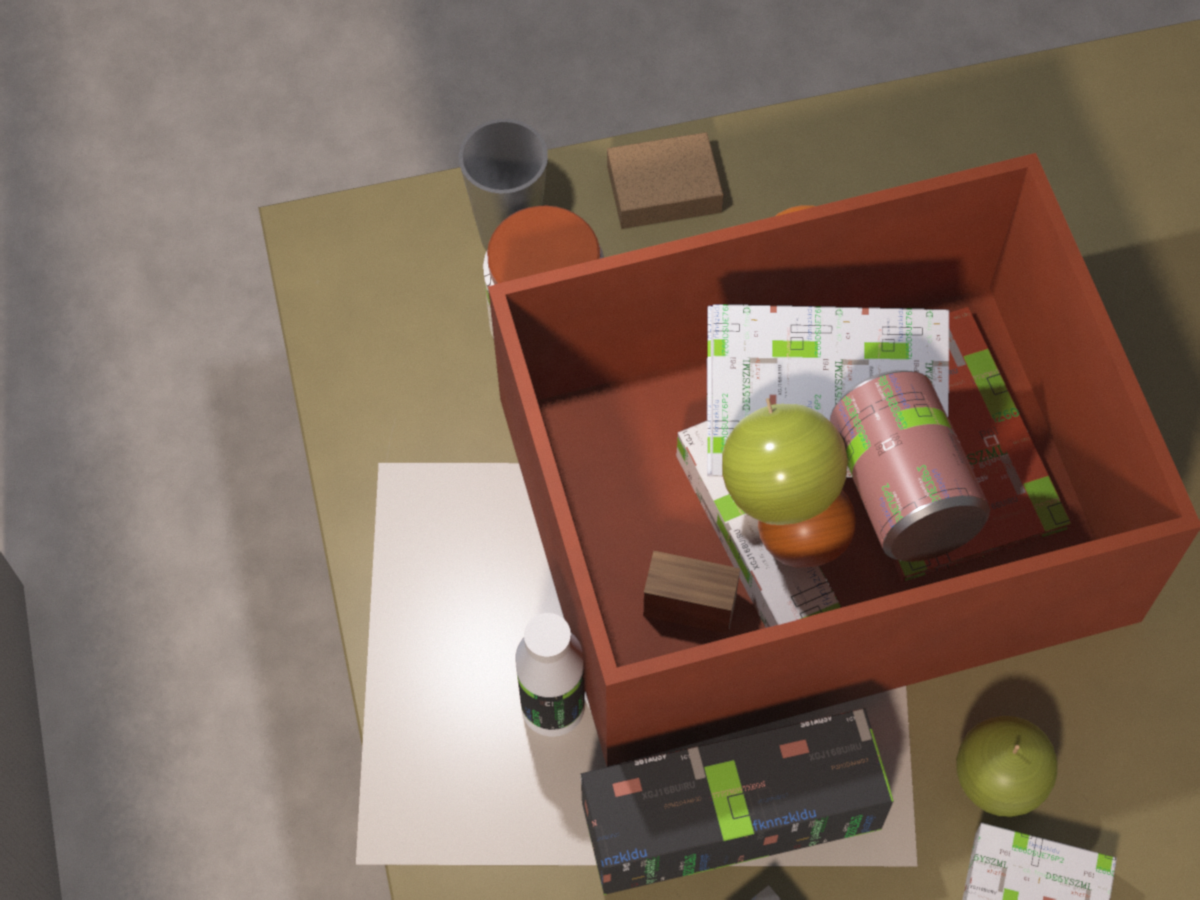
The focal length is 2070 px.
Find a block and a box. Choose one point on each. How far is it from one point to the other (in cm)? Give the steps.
Block: pixel (690, 592), depth: about 144.8 cm
Box: pixel (735, 800), depth: about 136.0 cm
Offset across the image: about 13.3 cm
Depth offset = 144.8 - 136.0 = 8.8 cm
Total distance = sqrt(offset across the image^2 + depth offset^2) = sqrt(13.3^2 + 8.8^2) = 15.9 cm
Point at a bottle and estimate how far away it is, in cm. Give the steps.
Position in the image: (550, 676)
Edge pixels: (517, 677), (583, 671)
Size in the image = sqrt((583 - 517)^2 + (677 - 671)^2) = 66 px
Actual size: about 4.4 cm
Depth = focal length * actual size / size in the image = 2070 * 4.4 / 66 = 138.0 cm
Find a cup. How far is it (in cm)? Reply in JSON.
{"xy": [502, 167], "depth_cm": 159.3}
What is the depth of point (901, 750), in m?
1.448
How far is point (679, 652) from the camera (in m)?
1.301
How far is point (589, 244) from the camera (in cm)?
150.9
